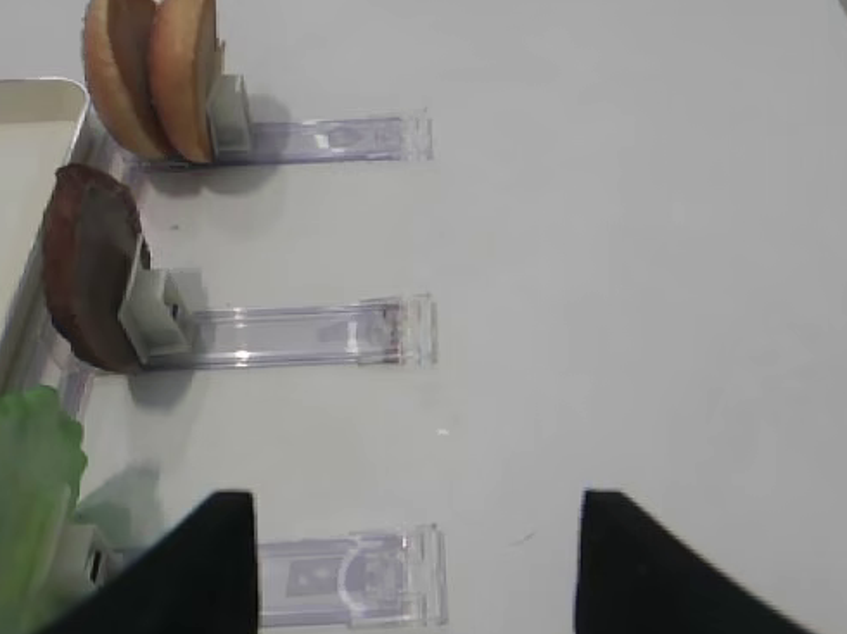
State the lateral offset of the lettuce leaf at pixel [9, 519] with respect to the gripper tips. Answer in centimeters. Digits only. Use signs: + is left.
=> 13.2
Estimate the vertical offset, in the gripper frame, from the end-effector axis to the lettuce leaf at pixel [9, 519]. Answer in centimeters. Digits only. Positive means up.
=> -7.9
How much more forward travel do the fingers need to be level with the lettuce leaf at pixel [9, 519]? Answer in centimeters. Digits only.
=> 13.7
